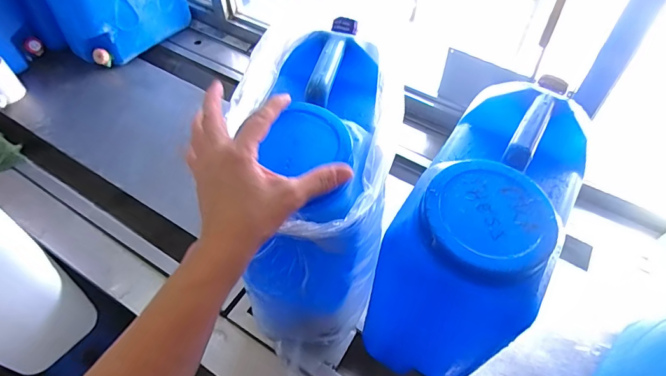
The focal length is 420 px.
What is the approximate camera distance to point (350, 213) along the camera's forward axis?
1.411 ft

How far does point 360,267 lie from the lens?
0.56 meters

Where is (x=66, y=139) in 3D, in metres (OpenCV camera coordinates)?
(-0.650, -0.120, 1.048)

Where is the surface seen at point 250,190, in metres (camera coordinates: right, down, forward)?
(-0.063, 0.002, 0.327)

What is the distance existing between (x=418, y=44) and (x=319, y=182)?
1.25 m

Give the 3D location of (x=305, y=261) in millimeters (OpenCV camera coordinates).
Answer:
(-32, 85, 490)

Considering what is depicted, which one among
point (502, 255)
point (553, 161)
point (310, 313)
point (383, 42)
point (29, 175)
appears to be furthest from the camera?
point (383, 42)

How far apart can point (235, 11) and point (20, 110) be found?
0.63 metres

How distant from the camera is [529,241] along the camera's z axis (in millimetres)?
351

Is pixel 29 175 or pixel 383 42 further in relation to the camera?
pixel 383 42

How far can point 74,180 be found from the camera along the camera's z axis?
97.9 centimetres

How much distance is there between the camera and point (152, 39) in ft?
4.03

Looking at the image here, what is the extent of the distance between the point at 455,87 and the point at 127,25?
886 millimetres

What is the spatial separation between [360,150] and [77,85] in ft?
3.44

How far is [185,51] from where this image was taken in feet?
4.16

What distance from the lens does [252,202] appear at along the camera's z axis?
326 mm

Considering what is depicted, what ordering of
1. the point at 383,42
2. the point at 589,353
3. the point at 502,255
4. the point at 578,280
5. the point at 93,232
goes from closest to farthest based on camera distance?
the point at 502,255 → the point at 589,353 → the point at 578,280 → the point at 93,232 → the point at 383,42

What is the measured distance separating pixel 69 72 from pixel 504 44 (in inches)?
51.47

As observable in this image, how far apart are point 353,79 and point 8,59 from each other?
3.627 feet

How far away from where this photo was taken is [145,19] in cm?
116.6

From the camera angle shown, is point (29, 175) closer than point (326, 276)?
No

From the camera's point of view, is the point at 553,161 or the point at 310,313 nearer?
the point at 553,161

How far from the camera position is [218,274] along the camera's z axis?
0.32 m
